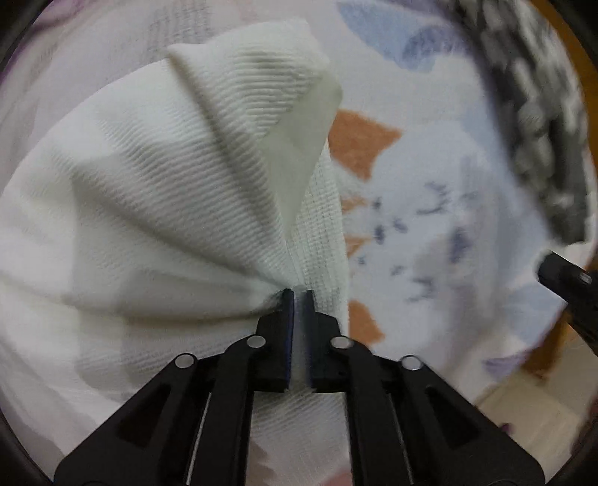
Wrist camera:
The z-distance from the camera to the surface at (274, 169) is 89 mm.
The surface at (253, 230) has a depth from the camera of 93 mm.
Along the camera's viewing axis, the surface at (151, 347) is 86 mm out.
The distance between the camera and the surface at (282, 296) comes out to 107 mm.
Looking through the camera, the surface at (199, 297) is about 91 mm away.
The vector from the surface at (274, 169) to the surface at (282, 296) has a length of 58 mm.
The camera sees the surface at (217, 268) at a depth of 95 mm.
Along the camera's viewing axis, the surface at (475, 166) is 107 mm out.
